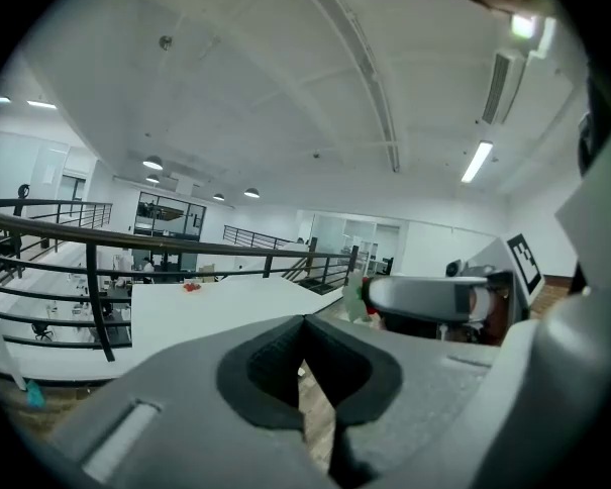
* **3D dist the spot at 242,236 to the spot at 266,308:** 22.3 feet
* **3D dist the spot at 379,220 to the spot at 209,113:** 20.7 feet
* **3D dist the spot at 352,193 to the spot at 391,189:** 3.6 feet
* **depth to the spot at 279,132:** 11.1 feet
